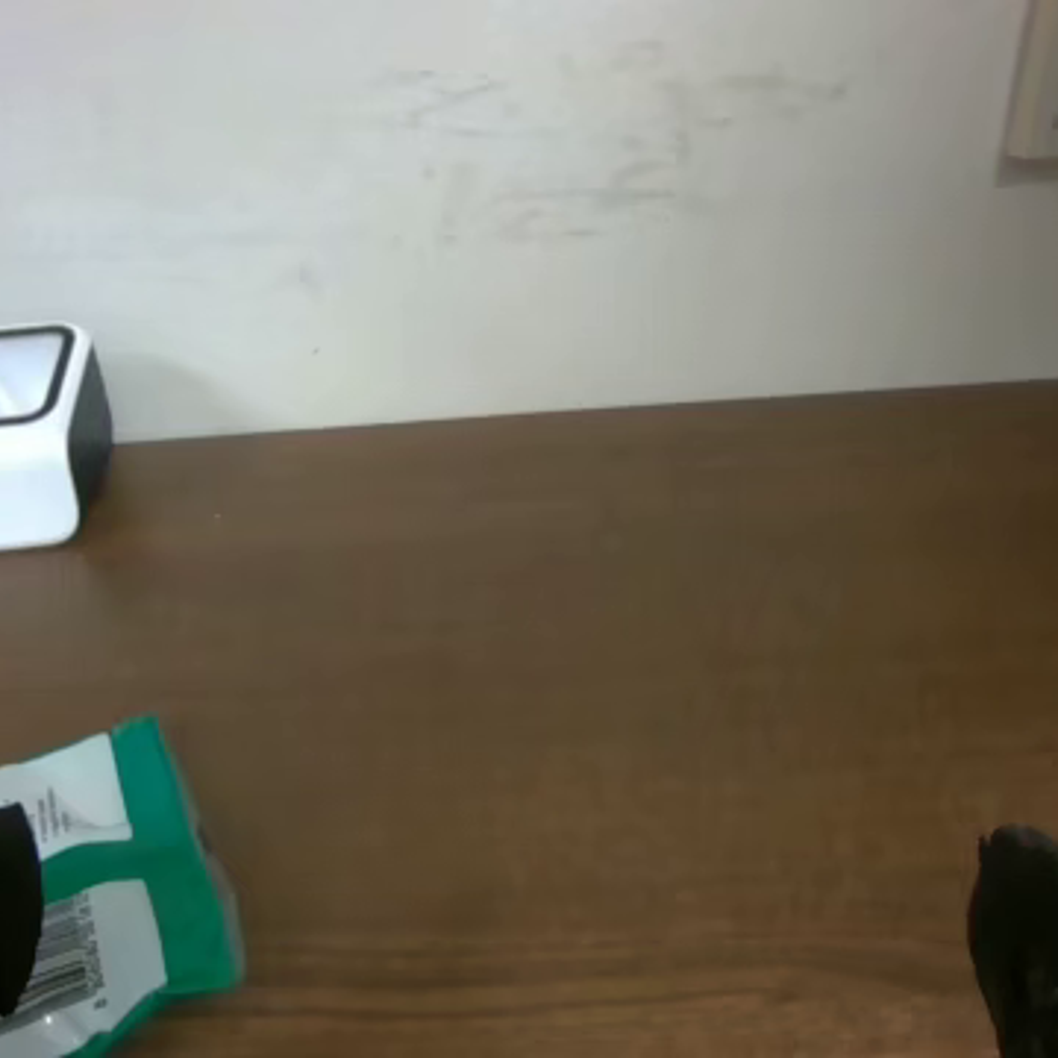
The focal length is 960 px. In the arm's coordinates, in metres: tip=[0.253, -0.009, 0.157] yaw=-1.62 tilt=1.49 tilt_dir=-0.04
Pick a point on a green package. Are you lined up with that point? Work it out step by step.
Green package: pixel (139, 944)
Spot straight below the gripper: below the image
Error right in the image ≈ -0.112 m
Error up in the image ≈ 0.112 m
Image right, in the arm's axes = (cos(yaw), sin(yaw)) = (cos(-1.62), sin(-1.62)) = (-0.049, -0.999)
Image up, in the arm's axes = (-sin(yaw), cos(yaw)) = (0.999, -0.049)
Move = error right × image right + error up × image up = -0.112 × (-0.049, -0.999) + 0.112 × (0.999, -0.049) = (0.117, 0.106) m
New position = tip + move = (0.253, -0.009) + (0.117, 0.106) = (0.370, 0.097) m
Length of the move = √(0.117² + 0.106²) = 0.158 m
Lined up (within 0.02 m)? 0.158 ≥ 0.02, so no
